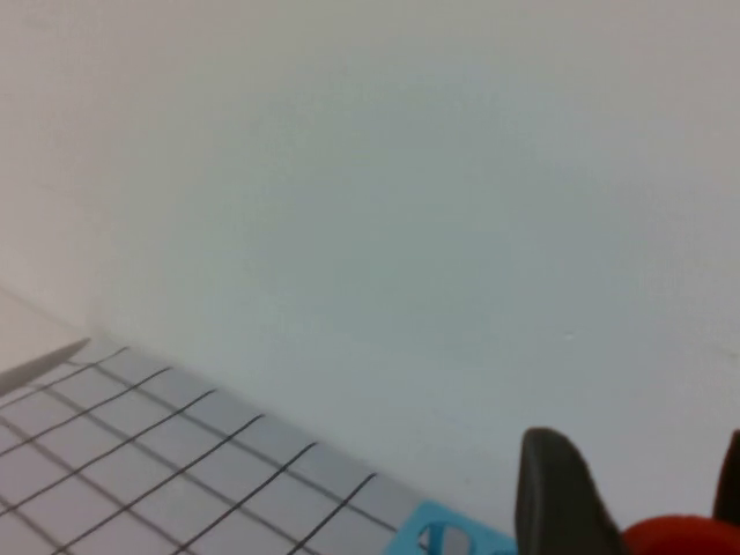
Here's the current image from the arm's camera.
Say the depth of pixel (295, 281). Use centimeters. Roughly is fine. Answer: Roughly 42 centimeters.
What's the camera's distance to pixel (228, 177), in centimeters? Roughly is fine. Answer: Roughly 42 centimeters.
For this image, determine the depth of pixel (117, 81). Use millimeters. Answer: Roughly 443 millimeters.
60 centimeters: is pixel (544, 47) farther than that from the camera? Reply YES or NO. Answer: NO.
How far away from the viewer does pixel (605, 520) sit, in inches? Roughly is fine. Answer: Roughly 3 inches.
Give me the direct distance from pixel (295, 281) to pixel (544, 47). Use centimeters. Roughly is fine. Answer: Roughly 20 centimeters.
